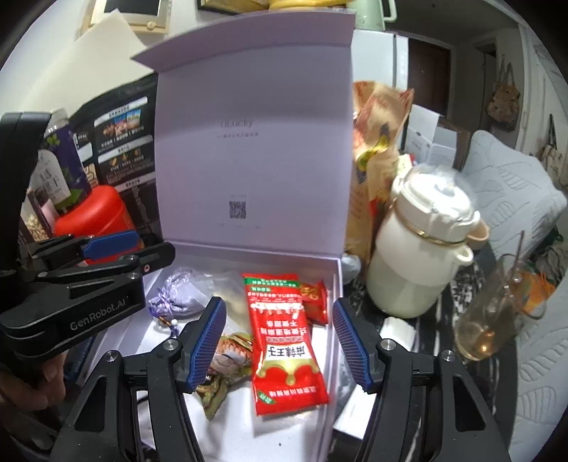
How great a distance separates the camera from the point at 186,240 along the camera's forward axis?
25.2cm

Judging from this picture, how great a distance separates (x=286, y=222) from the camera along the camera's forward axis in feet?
0.718

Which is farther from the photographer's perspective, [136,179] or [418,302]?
[136,179]

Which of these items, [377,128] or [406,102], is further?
[377,128]

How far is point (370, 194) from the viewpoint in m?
0.189

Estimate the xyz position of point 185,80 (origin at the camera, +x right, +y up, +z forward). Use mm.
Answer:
(-105, 182, 178)

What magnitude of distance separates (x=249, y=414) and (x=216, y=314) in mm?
136

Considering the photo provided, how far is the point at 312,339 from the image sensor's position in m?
0.212

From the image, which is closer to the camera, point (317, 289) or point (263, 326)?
point (263, 326)

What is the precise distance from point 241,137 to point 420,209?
6.89 inches

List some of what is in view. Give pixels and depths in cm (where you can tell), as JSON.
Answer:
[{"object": "cream lidded jug", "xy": [422, 249], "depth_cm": 15.5}, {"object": "lilac silk pouch", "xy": [183, 289], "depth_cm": 23.0}, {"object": "glass cup", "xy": [493, 313]}, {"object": "pale lilac gift box", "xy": [333, 284]}, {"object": "orange bag", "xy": [379, 156], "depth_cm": 17.0}, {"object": "red snack packet", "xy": [285, 341], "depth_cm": 16.3}]

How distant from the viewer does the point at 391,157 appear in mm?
170

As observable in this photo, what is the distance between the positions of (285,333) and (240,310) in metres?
0.048

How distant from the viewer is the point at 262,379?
0.448ft

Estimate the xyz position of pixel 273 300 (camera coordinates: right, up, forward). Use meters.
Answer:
(-0.005, -0.052, 0.191)

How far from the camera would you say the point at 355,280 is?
0.263m

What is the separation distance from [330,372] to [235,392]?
0.093 metres

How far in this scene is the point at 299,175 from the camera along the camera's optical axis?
7.83 inches
